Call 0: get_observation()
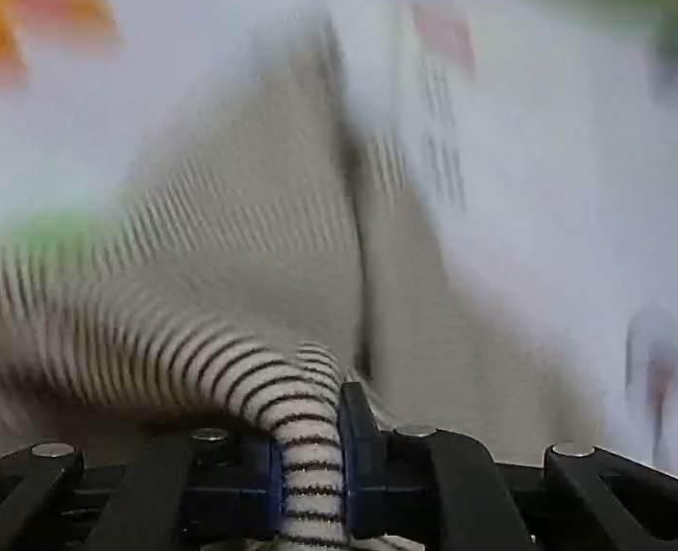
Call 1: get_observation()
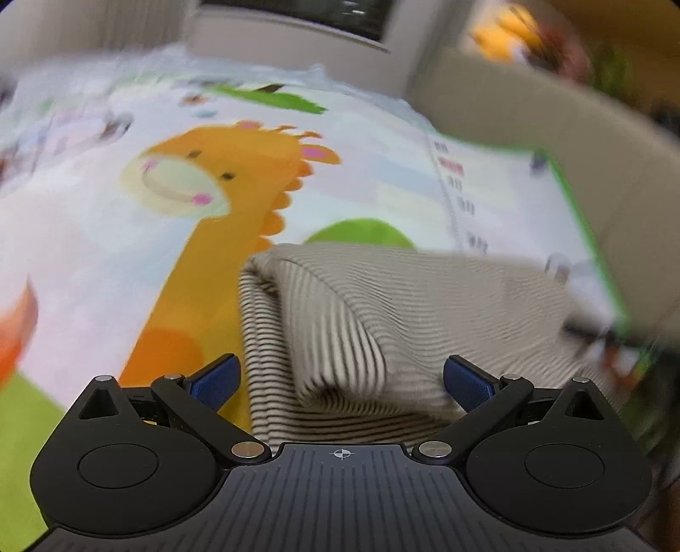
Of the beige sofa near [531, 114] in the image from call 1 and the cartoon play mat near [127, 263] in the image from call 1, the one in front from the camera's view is the cartoon play mat.
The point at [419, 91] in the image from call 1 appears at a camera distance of 117 centimetres.
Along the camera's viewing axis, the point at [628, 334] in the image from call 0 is 41 centimetres out.
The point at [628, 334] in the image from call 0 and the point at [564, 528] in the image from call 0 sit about 36 centimetres from each other.
